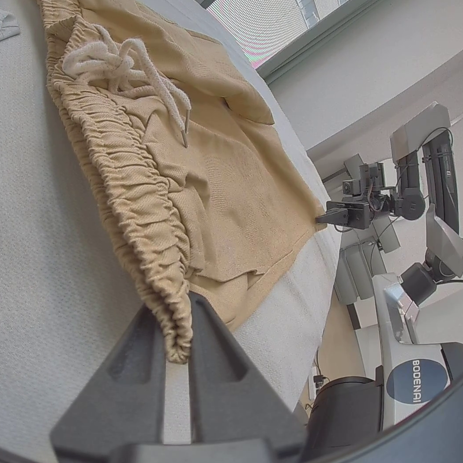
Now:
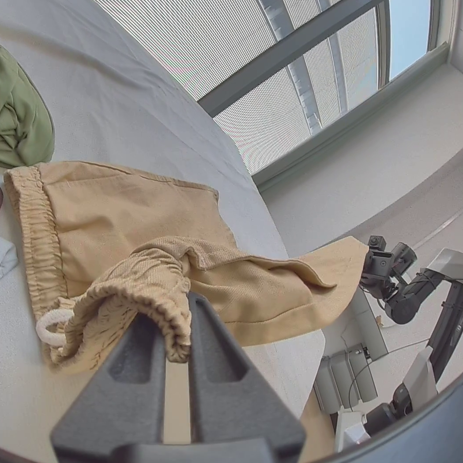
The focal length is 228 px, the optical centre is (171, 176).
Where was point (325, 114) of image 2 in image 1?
[322, 3]
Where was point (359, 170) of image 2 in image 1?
[362, 60]
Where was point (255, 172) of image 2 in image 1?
[256, 66]
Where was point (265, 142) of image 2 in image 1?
[263, 34]
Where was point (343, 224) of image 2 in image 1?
[349, 114]
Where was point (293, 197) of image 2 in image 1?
[296, 91]
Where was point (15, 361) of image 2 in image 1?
[15, 114]
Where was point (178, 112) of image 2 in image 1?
out of view
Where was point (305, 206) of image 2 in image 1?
[310, 99]
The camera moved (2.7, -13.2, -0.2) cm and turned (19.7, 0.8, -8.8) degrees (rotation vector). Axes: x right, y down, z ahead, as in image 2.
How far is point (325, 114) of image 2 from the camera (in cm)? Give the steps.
In image 1: (322, 3)
Lens distortion: too large to triangulate
Depth ≈ 179.4 cm
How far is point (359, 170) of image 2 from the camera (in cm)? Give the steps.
In image 1: (362, 60)
Lens distortion: too large to triangulate
Depth ≈ 170.2 cm
